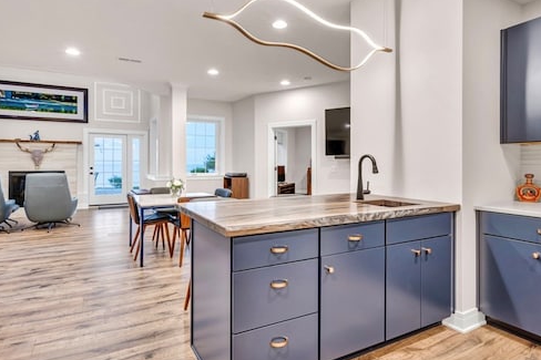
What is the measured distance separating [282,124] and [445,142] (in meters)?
4.96

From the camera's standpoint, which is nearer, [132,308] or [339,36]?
[132,308]

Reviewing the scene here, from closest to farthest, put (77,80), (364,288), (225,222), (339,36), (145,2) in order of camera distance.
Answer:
(225,222), (364,288), (145,2), (339,36), (77,80)

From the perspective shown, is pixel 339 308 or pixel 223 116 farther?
pixel 223 116

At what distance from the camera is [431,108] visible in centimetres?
245

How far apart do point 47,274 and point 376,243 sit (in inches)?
135

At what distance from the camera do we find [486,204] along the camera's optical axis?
8.02 ft

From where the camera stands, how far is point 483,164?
245 centimetres

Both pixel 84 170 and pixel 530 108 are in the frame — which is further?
pixel 84 170

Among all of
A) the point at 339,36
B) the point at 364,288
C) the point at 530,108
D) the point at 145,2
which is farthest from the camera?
the point at 339,36

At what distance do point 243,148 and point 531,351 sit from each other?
660 centimetres

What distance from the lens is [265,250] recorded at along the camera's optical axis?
5.23 feet

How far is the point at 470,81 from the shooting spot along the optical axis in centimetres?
232

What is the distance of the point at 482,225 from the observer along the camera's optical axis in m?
2.40

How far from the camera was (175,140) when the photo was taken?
6388mm

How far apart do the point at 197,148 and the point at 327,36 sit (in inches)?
203

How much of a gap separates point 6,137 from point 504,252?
29.3 ft

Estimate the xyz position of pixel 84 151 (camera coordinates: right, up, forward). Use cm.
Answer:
(-457, 72, 785)

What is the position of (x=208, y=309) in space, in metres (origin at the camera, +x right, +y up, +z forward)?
(-0.33, -0.69, 1.80)

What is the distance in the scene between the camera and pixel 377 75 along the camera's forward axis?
2.75 metres

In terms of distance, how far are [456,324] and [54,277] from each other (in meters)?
3.66

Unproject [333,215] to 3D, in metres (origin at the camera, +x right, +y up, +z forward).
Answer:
(0.34, -0.19, 1.79)

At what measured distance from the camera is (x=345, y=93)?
617 centimetres
